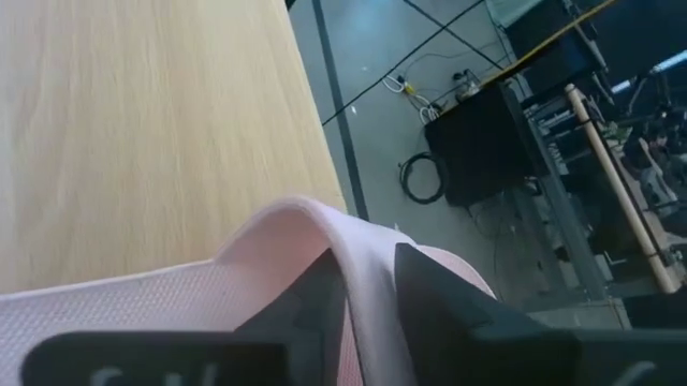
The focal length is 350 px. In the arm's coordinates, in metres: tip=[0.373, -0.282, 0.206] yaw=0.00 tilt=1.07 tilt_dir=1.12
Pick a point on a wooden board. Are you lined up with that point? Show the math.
Wooden board: at (141, 129)
Spot straight below the gripper: (375, 255)
Gap right in the image ≈ -0.067 m
Gap up in the image ≈ 0.160 m
Image right, in the arm's axes = (cos(yaw), sin(yaw)) = (cos(0.00), sin(0.00)) = (1.000, 0.000)
Image up, in the arm's axes = (-sin(yaw), cos(yaw)) = (0.000, 1.000)
Move = gap right × image right + gap up × image up = -0.067 × (1.000, 0.000) + 0.160 × (0.000, 1.000) = (-0.067, 0.160) m
New position = tip + move = (0.373, -0.282) + (-0.067, 0.160) = (0.306, -0.122) m
Distance to move = √((-0.067)² + 0.160²) = 0.173 m
Lined up (within 0.02 m)? 0.173 ≥ 0.02, so no
